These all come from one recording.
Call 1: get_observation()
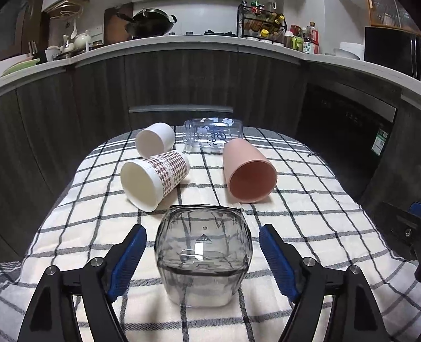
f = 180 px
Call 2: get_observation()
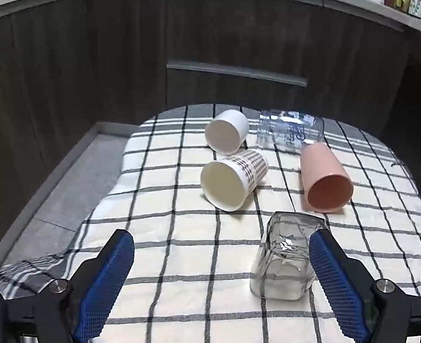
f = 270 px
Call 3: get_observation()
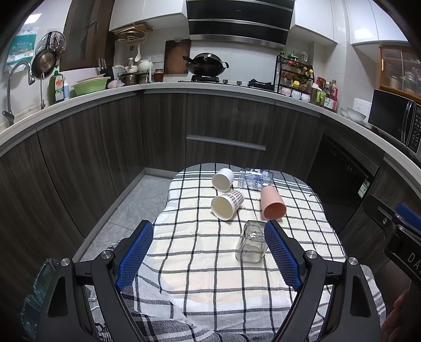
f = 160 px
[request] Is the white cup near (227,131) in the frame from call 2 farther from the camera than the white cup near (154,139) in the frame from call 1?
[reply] Yes.
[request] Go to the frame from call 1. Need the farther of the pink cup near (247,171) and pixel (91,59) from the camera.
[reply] Pixel (91,59).
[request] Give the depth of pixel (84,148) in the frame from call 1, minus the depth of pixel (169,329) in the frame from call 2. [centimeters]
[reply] 76cm.
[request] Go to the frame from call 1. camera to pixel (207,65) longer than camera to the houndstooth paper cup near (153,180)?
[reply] Yes.
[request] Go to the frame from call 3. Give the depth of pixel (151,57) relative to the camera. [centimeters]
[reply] ~130cm.
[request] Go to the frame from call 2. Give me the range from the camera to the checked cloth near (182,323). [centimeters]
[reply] ~24cm.
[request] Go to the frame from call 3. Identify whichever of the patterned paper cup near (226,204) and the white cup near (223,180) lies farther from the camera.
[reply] The white cup.
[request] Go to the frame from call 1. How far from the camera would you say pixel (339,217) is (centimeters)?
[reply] ~24cm.
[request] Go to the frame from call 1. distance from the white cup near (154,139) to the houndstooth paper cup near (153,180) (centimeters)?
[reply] ~14cm.
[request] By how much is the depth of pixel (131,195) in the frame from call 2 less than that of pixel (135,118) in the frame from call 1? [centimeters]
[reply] 55cm.
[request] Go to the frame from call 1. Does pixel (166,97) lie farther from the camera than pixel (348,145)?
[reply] Yes.
